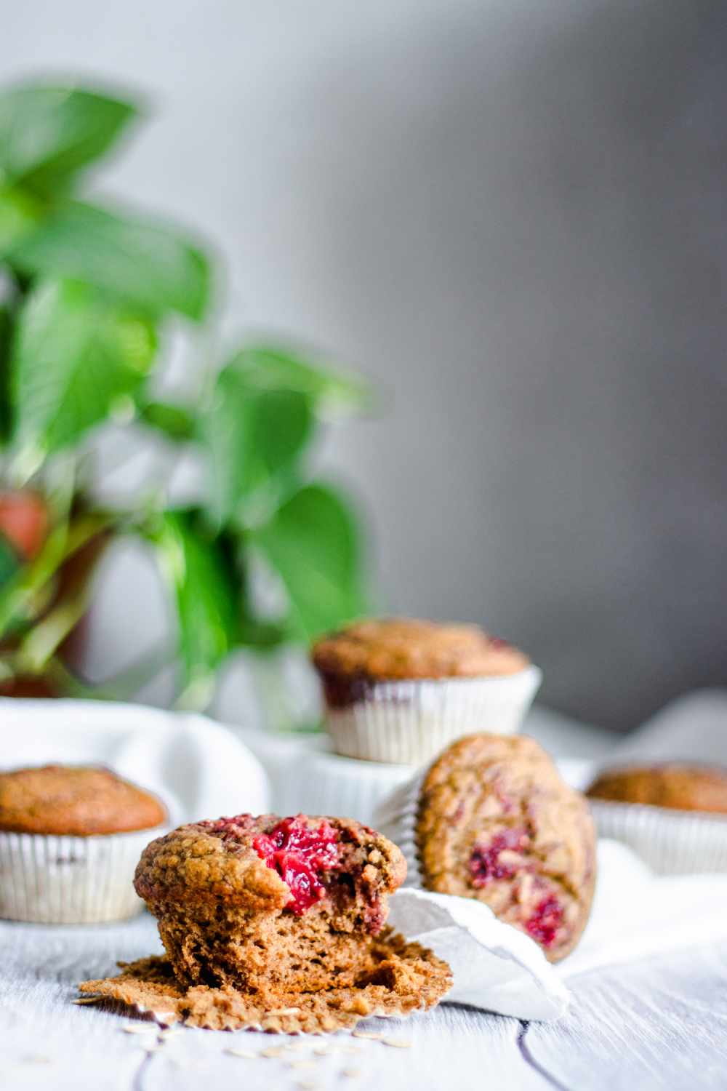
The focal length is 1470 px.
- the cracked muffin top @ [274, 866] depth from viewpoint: 38 cm.
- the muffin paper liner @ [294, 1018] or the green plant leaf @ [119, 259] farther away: The green plant leaf.
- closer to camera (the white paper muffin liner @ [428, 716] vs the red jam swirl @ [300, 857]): The red jam swirl.
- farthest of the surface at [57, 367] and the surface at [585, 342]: The surface at [585, 342].
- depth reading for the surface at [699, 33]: 79 cm.
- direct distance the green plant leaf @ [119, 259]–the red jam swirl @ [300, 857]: 36 cm.
